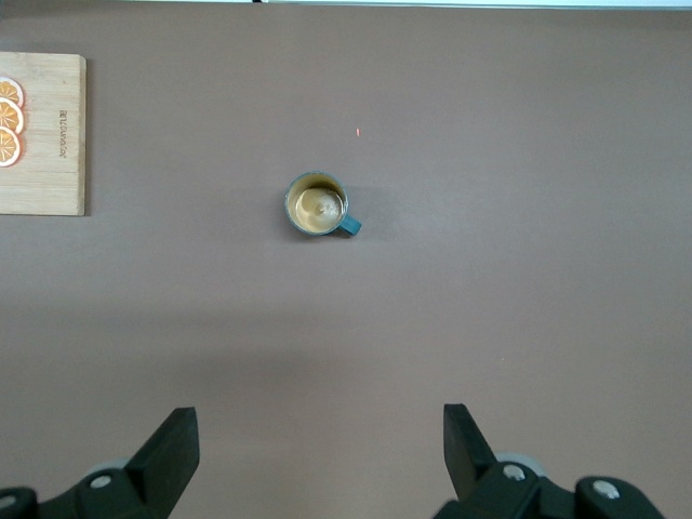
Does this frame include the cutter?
no
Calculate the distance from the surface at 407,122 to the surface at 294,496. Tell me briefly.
About 60.4 cm, straight-line.
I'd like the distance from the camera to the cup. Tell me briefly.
Close to 63.8 cm.
